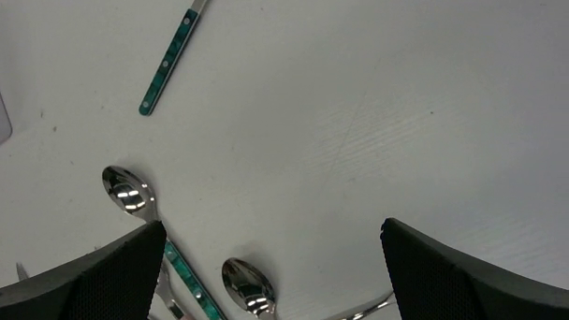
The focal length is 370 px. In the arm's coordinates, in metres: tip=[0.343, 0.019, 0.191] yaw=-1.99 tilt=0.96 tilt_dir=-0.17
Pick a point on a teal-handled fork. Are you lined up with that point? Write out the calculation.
Teal-handled fork: at (160, 80)
Going straight down, the gripper lands at: (344, 204)
Gap right in the image ≈ -0.180 m
Gap up in the image ≈ 0.121 m
Image right, in the arm's axes = (cos(yaw), sin(yaw)) = (cos(-1.99), sin(-1.99)) = (-0.407, -0.913)
Image up, in the arm's axes = (-sin(yaw), cos(yaw)) = (0.913, -0.407)
Move = gap right · image right + gap up · image up = -0.180 · (-0.407, -0.913) + 0.121 · (0.913, -0.407) = (0.184, 0.115) m
Target = tip + move = (0.343, 0.019) + (0.184, 0.115) = (0.527, 0.134) m
Length of the move = √(0.184² + 0.115²) = 0.217 m
Lined up (within 0.02 m)? 0.217 ≥ 0.02, so no
